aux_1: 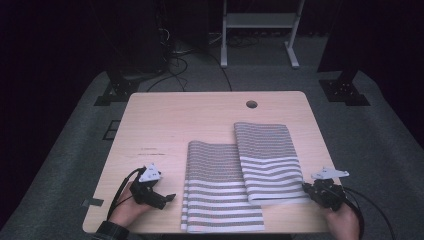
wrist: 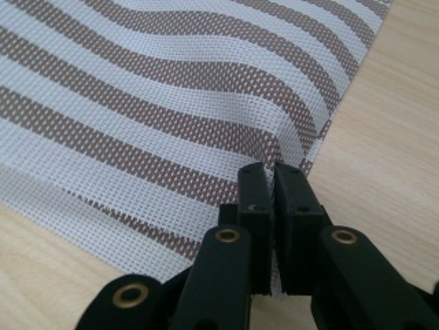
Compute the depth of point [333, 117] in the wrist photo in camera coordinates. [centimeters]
13.1 centimeters.
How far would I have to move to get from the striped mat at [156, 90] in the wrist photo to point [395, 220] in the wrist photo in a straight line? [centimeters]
10.9 centimeters.
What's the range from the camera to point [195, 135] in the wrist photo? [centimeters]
11.0 centimeters.
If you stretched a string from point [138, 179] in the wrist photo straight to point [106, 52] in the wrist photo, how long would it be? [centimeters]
6.5 centimeters.
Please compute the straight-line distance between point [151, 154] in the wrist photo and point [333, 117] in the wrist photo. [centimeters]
8.2 centimeters.
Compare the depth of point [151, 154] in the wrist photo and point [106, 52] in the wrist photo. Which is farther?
Point [106, 52] in the wrist photo.
